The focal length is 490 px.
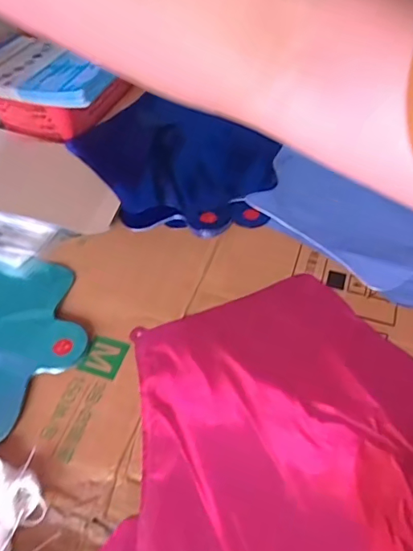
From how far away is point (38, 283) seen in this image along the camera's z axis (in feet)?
1.45

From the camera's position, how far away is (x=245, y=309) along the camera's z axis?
0.42m

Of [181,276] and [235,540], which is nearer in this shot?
[235,540]

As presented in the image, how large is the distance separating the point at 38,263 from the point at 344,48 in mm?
340

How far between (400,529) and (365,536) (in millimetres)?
23

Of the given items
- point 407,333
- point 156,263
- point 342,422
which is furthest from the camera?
point 156,263

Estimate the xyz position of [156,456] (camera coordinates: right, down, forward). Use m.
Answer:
(-0.035, 0.125, 0.348)

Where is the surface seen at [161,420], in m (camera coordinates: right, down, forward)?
(-0.033, 0.105, 0.363)

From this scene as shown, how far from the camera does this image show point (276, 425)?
1.197 feet

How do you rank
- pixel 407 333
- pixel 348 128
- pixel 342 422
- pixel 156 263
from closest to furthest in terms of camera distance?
pixel 348 128
pixel 342 422
pixel 407 333
pixel 156 263

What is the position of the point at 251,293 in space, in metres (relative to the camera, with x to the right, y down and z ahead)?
(0.039, 0.015, 0.424)

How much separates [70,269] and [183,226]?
4.55 inches

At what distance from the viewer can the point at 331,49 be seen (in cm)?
20.7

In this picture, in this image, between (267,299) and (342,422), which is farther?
(267,299)

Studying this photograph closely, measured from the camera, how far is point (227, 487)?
0.34 meters

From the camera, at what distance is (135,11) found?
0.22 meters

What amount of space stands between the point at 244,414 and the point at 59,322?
0.556ft

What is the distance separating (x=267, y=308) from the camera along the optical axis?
41.6cm

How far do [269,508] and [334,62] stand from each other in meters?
0.28

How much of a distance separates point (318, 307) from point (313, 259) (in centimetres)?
5.2

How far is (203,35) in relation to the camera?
0.731 feet

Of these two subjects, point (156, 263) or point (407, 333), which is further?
point (156, 263)

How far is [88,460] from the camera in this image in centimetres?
34.8
